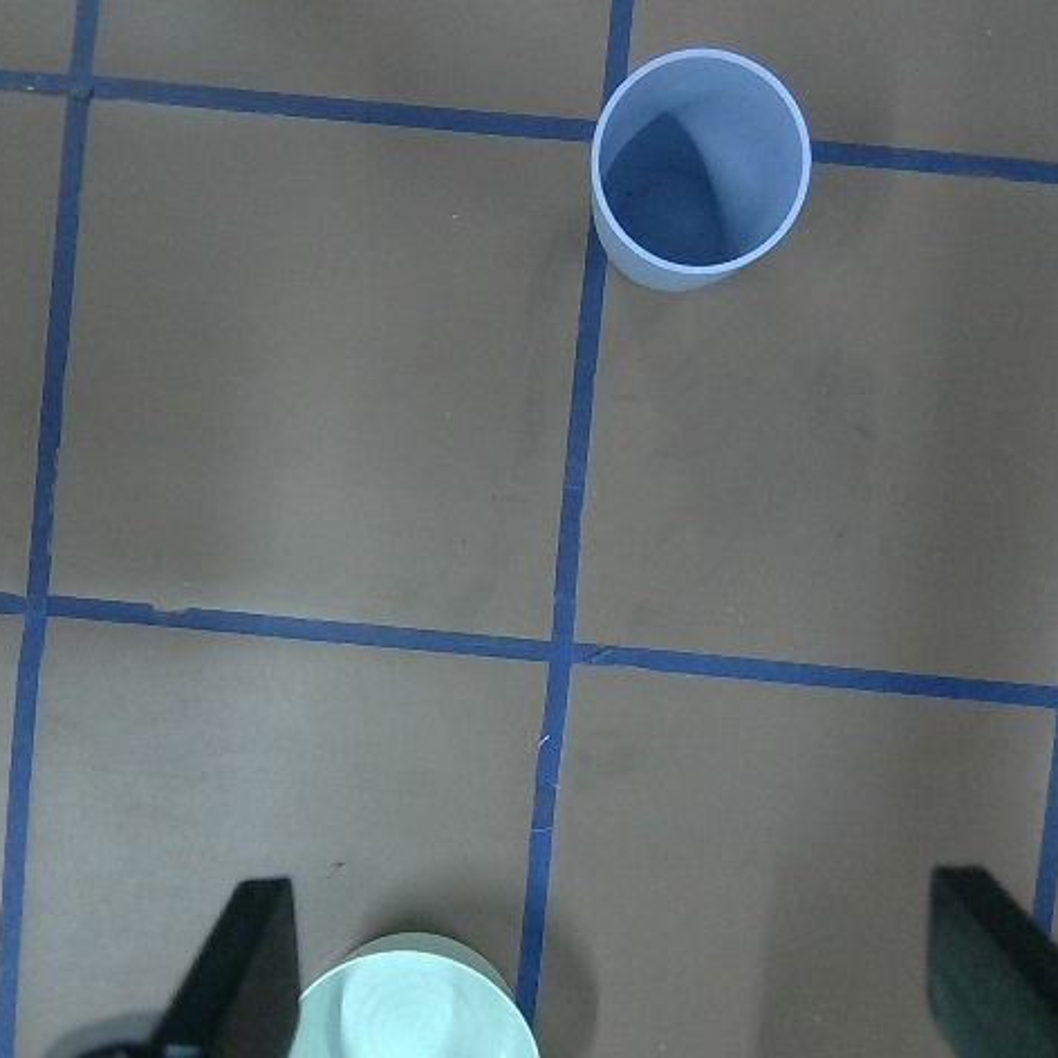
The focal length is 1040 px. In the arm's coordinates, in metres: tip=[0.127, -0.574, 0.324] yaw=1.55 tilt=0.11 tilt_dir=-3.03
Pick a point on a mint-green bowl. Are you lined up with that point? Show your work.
Mint-green bowl: at (409, 1005)
Where the gripper would land: (569, 656)
Gap right in the picture ~ -0.078 m
Gap up in the picture ~ -0.164 m
Picture right, in the arm's axes = (cos(yaw), sin(yaw)) = (cos(1.55), sin(1.55)) = (0.021, 1.000)
Picture up, in the arm's axes = (-sin(yaw), cos(yaw)) = (-1.000, 0.021)
Move = gap right * picture right + gap up * picture up = -0.078 * (0.021, 1.000) + (-0.164) * (-1.000, 0.021) = (0.162, -0.081) m
Target = tip + move = (0.127, -0.574) + (0.162, -0.081) = (0.289, -0.655) m
Distance to move = sqrt(0.162**2 + (-0.081)**2) = 0.181 m
Lined up (within 0.02 m)? 0.181 >= 0.02, so no
